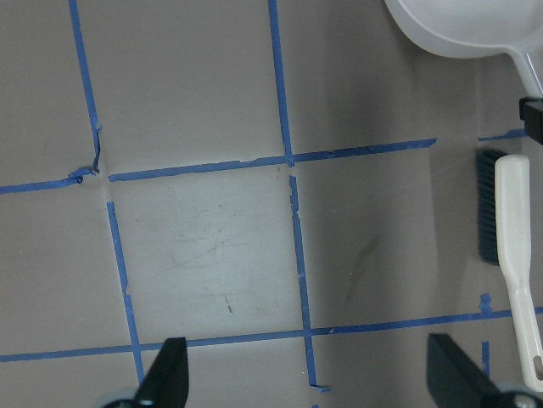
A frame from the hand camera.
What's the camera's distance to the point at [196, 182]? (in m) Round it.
About 0.51 m from the camera.

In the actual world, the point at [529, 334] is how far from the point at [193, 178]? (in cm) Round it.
Around 45 cm, point to point.

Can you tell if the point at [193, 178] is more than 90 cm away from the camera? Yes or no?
no

